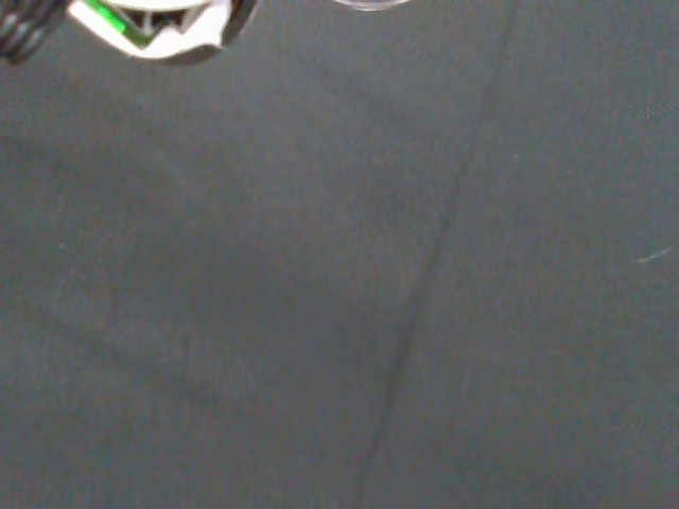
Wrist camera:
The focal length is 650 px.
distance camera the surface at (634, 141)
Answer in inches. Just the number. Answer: 16.0
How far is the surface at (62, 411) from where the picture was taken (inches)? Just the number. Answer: 9.4
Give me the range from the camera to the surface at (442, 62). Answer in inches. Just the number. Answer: 14.5
